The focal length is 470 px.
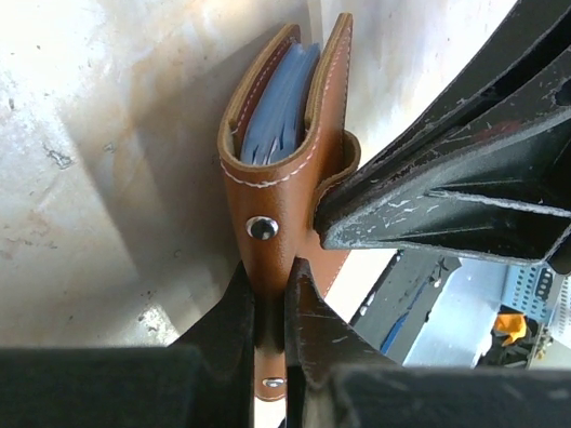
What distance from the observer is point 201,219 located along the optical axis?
137 millimetres

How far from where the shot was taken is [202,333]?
0.289 ft

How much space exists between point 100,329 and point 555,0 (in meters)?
0.154

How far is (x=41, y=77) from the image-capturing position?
0.087 metres

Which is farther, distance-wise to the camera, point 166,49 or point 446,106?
point 446,106

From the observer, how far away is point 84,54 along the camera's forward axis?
0.092 metres

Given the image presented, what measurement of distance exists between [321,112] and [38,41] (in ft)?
0.209

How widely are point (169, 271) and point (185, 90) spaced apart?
0.050 m

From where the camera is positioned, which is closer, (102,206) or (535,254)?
(102,206)

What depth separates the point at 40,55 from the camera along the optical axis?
8.5 cm

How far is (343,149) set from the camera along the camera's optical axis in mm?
168

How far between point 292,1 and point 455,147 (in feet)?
0.215

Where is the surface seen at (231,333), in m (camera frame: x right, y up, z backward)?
(-0.010, -0.023, -0.088)

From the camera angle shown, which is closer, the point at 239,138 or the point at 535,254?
the point at 239,138

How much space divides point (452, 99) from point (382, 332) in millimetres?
202

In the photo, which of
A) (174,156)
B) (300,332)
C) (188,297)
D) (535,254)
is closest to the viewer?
(300,332)

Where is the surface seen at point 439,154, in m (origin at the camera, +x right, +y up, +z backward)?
(0.045, 0.017, -0.137)

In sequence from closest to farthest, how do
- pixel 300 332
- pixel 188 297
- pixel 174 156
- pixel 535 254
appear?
pixel 300 332 → pixel 174 156 → pixel 188 297 → pixel 535 254

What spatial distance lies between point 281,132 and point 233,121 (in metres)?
0.013

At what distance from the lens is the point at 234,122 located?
0.348ft

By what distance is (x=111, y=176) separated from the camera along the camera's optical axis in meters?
0.106

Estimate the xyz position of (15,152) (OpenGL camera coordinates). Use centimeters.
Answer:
(-5.1, 1.2, -8.7)

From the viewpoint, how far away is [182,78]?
0.115 metres
